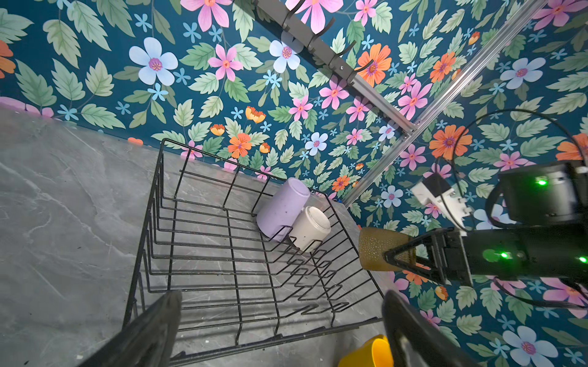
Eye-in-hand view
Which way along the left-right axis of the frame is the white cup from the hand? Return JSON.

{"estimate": "right"}

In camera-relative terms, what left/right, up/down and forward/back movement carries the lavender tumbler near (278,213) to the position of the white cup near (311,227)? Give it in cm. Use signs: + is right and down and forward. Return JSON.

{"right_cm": 7.7, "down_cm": 3.4, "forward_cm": 2.3}

